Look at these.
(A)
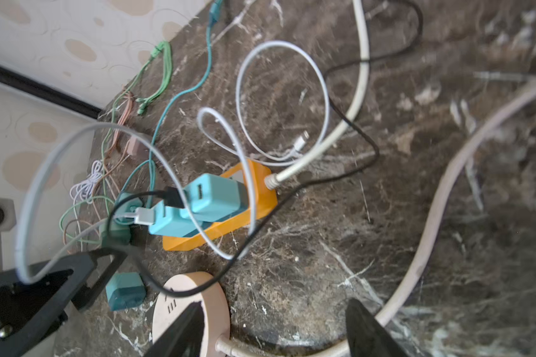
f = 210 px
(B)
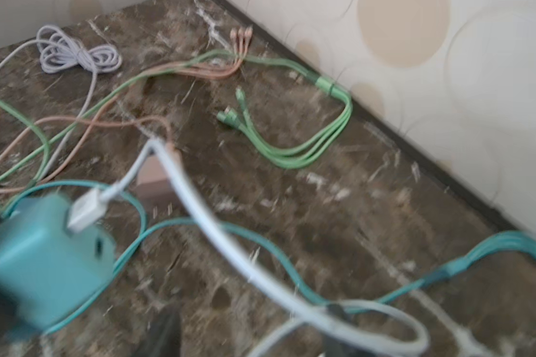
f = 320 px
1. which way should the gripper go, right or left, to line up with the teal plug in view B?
Left.
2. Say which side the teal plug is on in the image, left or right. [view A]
Left.
